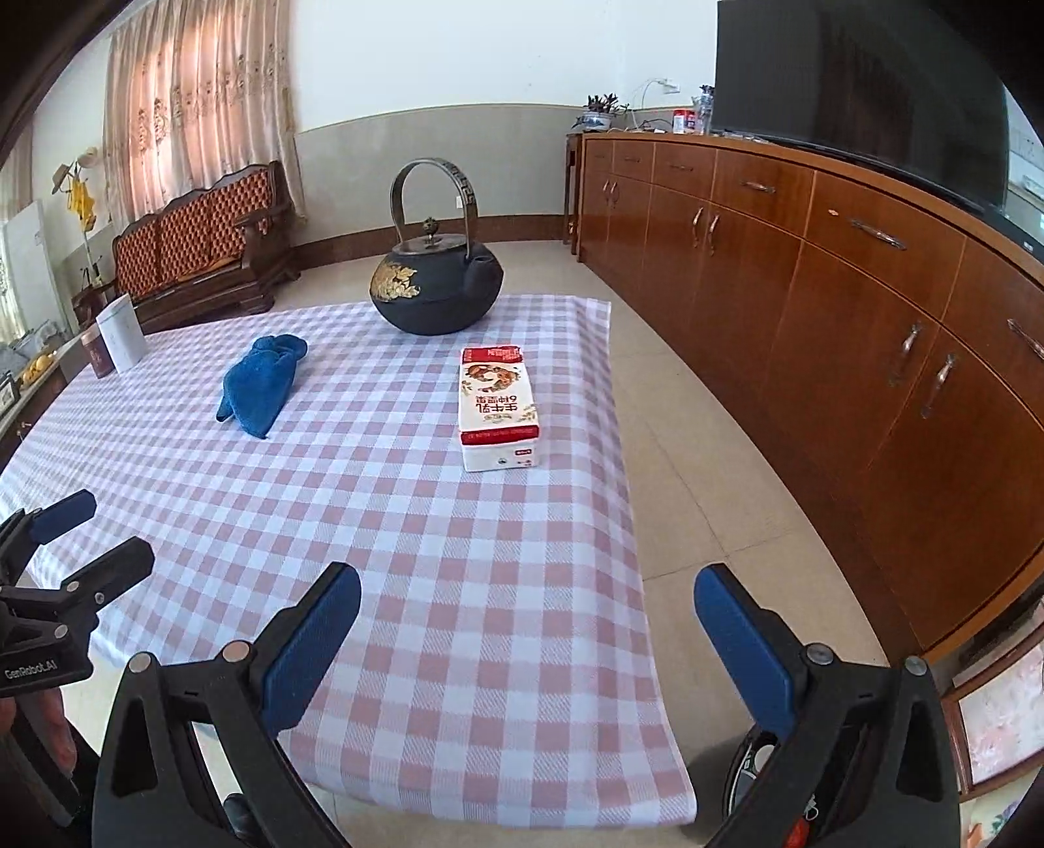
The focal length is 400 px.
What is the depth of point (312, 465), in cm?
27.1
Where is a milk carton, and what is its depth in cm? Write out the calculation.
Position in the image: (498, 410)
Edge pixels: (458, 410), (534, 403)
Span in pixels = sqrt((534 - 458)^2 + (410 - 403)^2) = 76 px
Physical span ≈ 5.0 cm
Depth = focal length * physical span / span in pixels = 400 * 5.0 / 76 = 26.3 cm
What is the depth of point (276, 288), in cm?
200.7
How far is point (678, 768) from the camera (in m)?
0.137
